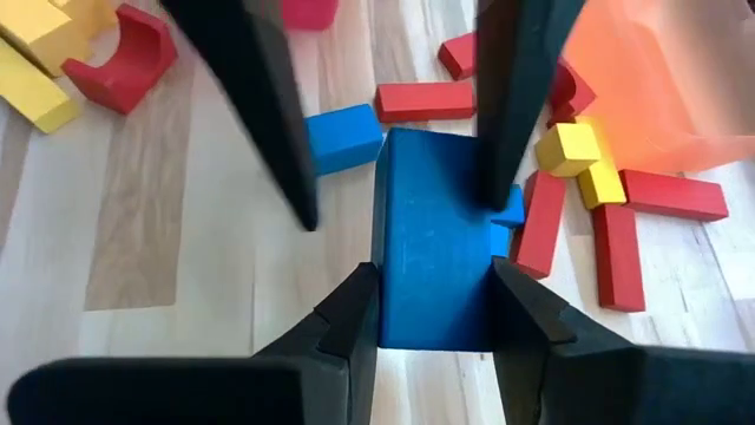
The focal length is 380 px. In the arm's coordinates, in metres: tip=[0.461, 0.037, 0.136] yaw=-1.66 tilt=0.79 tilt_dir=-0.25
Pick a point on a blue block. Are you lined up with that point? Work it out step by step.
Blue block: at (431, 253)
Going straight down, the gripper lands at: (419, 279)
Gap right in the image: about 0.000 m
Gap up in the image: about 0.004 m
Image right, in the arm's axes = (cos(yaw), sin(yaw)) = (cos(-1.66), sin(-1.66)) = (-0.089, -0.996)
Image up, in the arm's axes = (-sin(yaw), cos(yaw)) = (0.996, -0.089)
Move = gap right * image right + gap up * image up = 0.000 * (-0.089, -0.996) + 0.004 * (0.996, -0.089) = (0.004, 0.000) m
Target = tip + move = (0.461, 0.037) + (0.004, 0.000) = (0.465, 0.037) m
Length of the move = sqrt(0.004^2 + 0.000^2) = 0.004 m
Lined up (within 0.02 m)? 0.004 < 0.02, so yes
